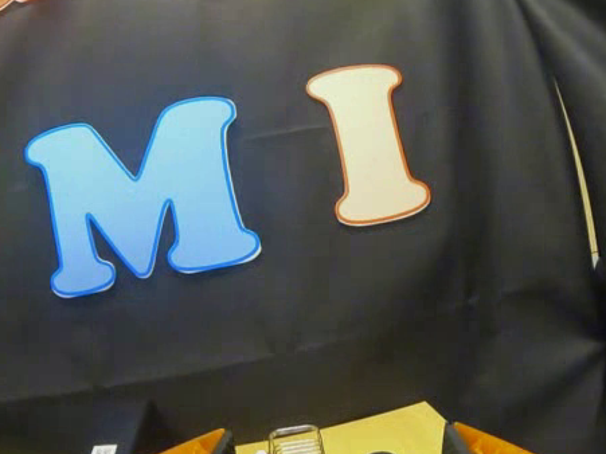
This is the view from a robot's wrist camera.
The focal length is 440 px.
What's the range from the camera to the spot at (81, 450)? ~372 mm
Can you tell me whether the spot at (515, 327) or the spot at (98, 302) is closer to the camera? The spot at (98, 302)
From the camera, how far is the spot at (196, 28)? ~646 mm
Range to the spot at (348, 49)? ~699 mm
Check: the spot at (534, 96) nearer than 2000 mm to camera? Yes
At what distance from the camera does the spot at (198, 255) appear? ~649 mm
